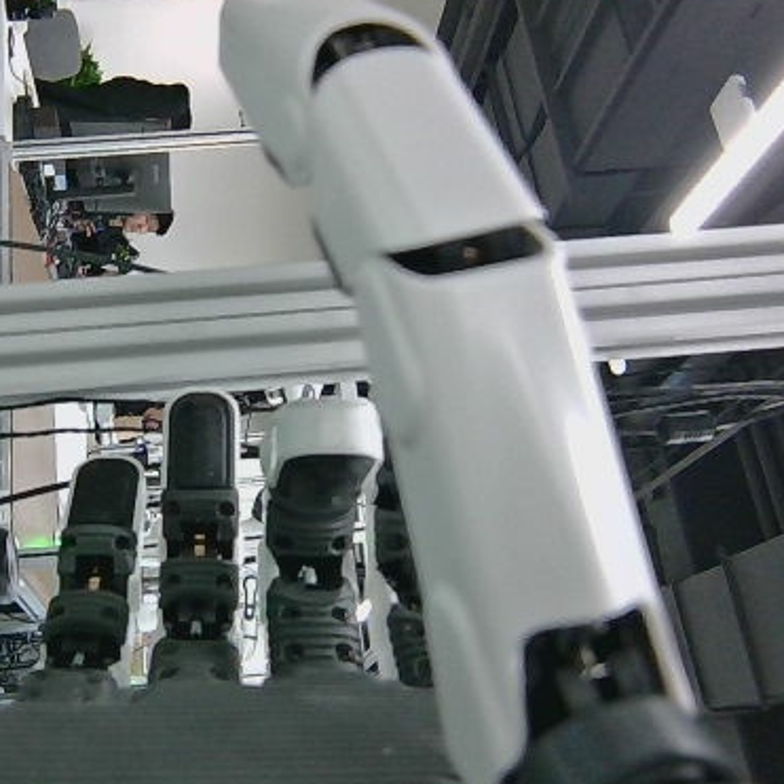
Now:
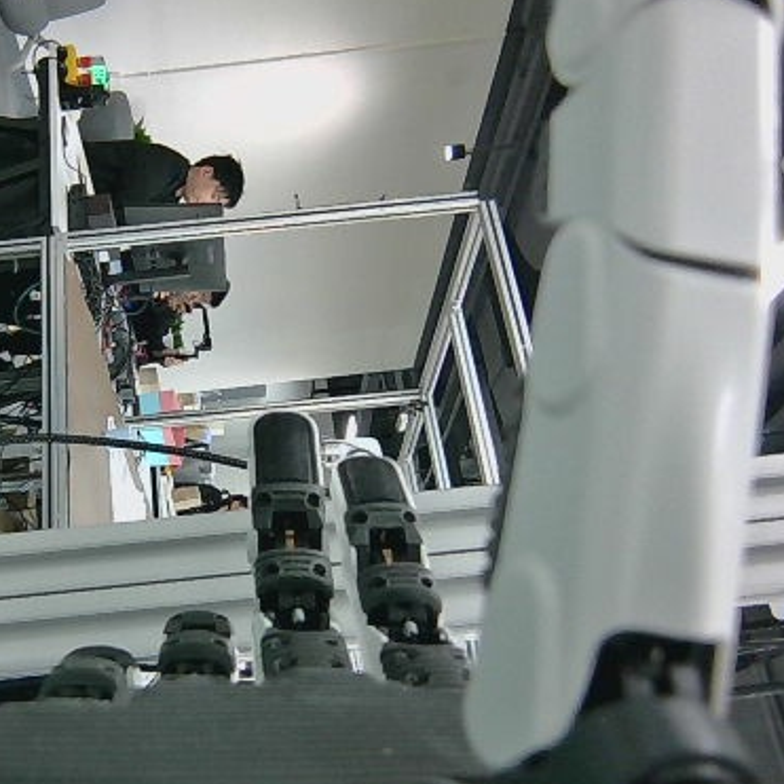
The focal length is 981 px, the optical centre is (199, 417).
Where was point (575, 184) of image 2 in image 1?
moved
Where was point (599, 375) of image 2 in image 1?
moved
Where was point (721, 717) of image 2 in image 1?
on the gripper
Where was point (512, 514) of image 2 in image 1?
on the gripper
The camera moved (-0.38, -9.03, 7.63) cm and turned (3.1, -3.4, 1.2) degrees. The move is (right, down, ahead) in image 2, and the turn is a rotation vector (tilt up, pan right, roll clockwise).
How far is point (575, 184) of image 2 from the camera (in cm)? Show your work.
Match in image 1: it moved, so can't triangulate
Depth by eye ≈ 7.4 cm
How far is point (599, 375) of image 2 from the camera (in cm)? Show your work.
Match in image 1: it moved, so can't triangulate
Depth by eye ≈ 6.9 cm
